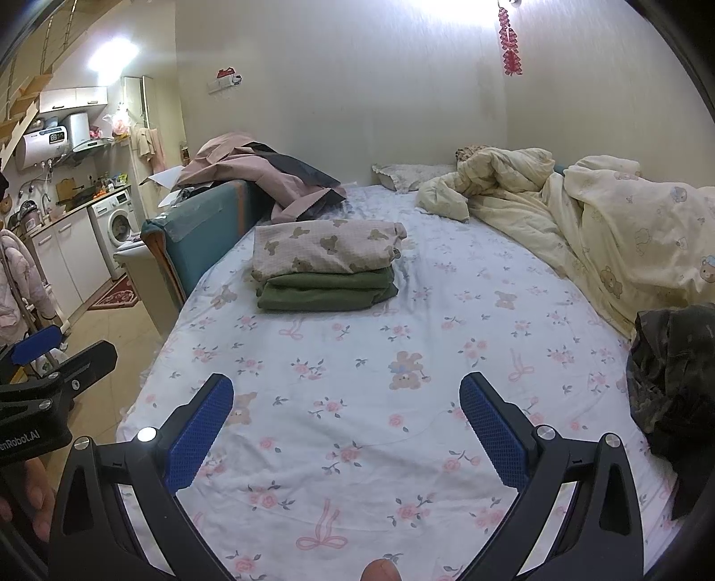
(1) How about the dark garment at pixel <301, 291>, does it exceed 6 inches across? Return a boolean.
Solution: False
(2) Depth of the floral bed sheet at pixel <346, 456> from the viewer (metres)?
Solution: ~0.266 metres.
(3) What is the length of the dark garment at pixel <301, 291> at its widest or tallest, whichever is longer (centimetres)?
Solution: ~27.2 centimetres.
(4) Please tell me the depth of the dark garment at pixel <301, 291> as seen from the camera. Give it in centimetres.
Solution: ~52.9 centimetres.
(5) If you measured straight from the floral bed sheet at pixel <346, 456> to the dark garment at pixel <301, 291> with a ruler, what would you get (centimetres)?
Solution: ~33.3 centimetres.
